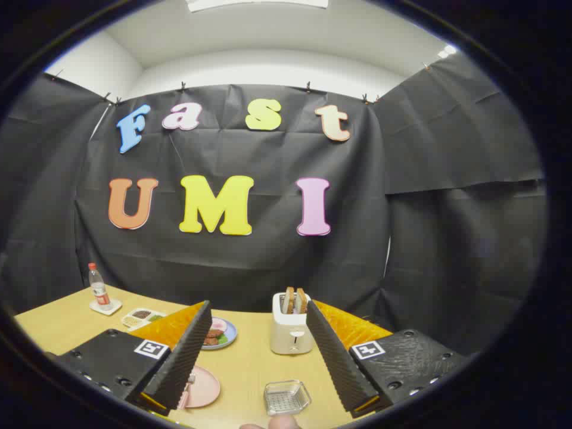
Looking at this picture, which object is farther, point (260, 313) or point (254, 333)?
point (260, 313)

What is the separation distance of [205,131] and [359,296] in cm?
128.7

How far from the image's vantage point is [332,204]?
935mm

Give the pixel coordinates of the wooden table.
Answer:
(249, 369)

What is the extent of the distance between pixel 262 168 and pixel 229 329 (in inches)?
32.43

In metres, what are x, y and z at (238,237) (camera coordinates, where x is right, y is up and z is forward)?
(-0.215, -0.119, 0.845)

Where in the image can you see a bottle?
(99, 287)

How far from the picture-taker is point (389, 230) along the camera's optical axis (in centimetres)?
90.7

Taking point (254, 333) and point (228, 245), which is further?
point (228, 245)

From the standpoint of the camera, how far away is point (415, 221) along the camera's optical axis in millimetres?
752

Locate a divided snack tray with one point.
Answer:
(141, 316)

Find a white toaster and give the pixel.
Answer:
(291, 330)

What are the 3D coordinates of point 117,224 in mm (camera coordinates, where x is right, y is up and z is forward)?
(-853, -56, 697)

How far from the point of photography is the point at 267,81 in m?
0.997

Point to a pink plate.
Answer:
[204,386]

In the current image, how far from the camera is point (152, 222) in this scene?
2.498ft

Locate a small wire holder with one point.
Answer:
[286,397]

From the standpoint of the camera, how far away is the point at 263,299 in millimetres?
816

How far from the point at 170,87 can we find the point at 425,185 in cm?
161.3

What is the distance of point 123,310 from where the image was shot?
1.422 ft

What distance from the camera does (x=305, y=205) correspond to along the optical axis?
3.011 ft

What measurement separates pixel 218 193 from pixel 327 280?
2.357ft

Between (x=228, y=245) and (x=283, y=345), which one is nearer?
(x=283, y=345)
